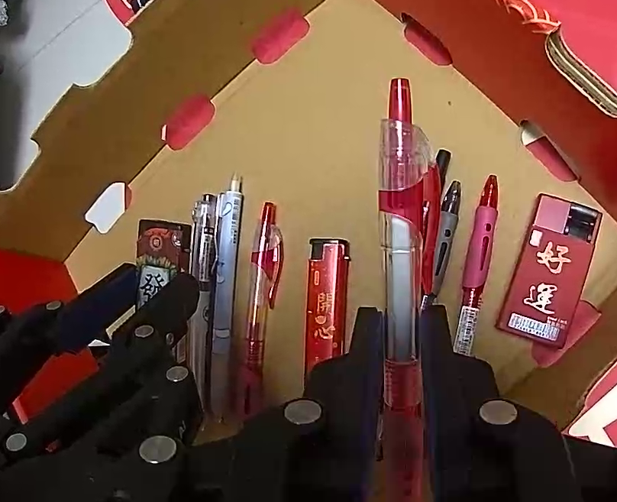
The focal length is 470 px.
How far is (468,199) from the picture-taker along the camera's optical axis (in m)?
0.223

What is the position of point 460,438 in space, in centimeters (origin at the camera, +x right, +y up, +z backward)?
(2.5, -3.3, -7.4)

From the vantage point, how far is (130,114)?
252mm

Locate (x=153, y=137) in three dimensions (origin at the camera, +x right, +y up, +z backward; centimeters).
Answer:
(-9.9, 6.8, -27.9)

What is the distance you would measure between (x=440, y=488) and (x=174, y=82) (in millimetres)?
251

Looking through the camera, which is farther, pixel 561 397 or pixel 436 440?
pixel 561 397

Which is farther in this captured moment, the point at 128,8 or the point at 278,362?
the point at 128,8

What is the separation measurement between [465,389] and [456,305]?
0.139 meters

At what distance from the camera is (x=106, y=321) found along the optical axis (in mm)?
185

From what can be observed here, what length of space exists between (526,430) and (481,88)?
0.200 meters

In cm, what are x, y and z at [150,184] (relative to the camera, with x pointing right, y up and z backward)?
(-10.4, 4.0, -29.1)

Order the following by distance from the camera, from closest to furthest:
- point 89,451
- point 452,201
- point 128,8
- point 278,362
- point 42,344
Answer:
point 89,451
point 42,344
point 452,201
point 278,362
point 128,8

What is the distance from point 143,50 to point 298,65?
0.307 feet

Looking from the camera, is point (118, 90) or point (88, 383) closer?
point (88, 383)

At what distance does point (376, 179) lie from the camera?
0.788 feet

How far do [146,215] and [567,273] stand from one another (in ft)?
0.800

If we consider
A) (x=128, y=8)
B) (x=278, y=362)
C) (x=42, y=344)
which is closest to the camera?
(x=42, y=344)

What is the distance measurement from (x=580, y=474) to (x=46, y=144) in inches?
10.55

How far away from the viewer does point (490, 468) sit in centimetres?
6.8

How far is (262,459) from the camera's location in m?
0.070

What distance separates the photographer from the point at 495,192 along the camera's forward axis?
0.214m

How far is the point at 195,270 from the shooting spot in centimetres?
25.9

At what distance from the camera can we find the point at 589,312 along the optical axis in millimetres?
196
